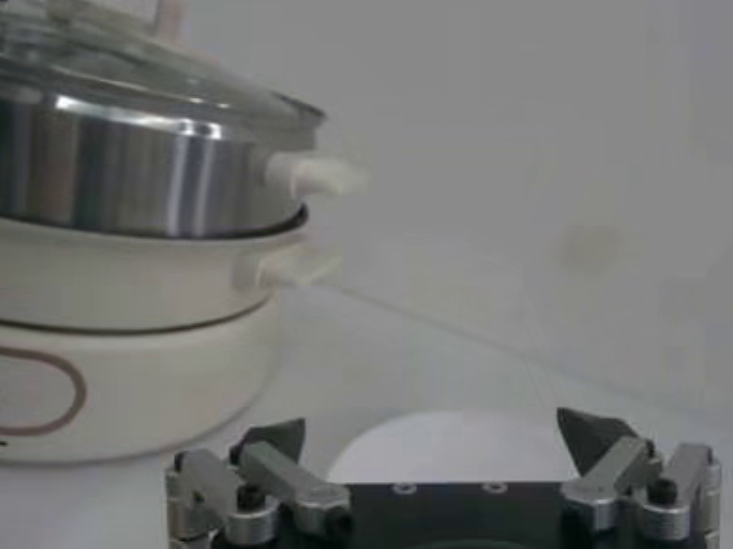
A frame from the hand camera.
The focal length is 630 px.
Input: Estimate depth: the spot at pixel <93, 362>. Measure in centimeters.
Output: 34.5 centimeters
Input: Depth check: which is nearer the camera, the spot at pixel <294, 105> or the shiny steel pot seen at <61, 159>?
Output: The shiny steel pot seen at <61, 159>
